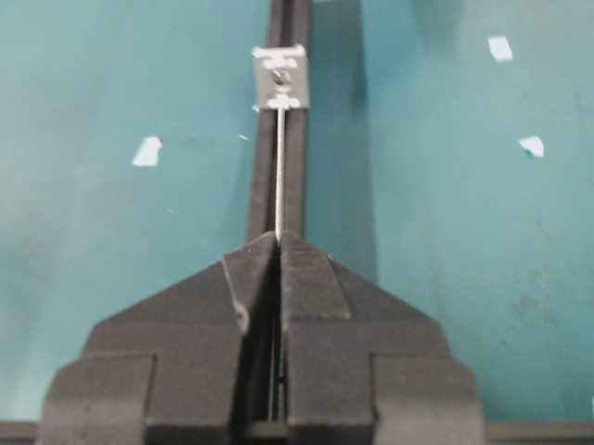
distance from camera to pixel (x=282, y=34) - 27.9 cm
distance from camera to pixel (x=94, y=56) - 33.9 cm
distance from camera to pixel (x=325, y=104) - 30.1 cm
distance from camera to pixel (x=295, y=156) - 23.0 cm
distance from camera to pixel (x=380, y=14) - 34.3 cm
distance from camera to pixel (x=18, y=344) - 23.2 cm
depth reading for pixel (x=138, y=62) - 33.3 cm
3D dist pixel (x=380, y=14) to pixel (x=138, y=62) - 13.8 cm
